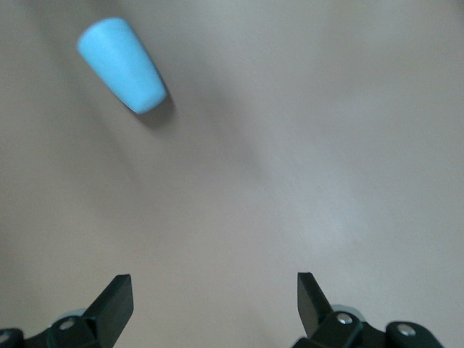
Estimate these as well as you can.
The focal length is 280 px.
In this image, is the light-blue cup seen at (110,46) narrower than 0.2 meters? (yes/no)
Yes
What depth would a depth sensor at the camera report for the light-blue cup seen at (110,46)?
0.35 meters, roughly.
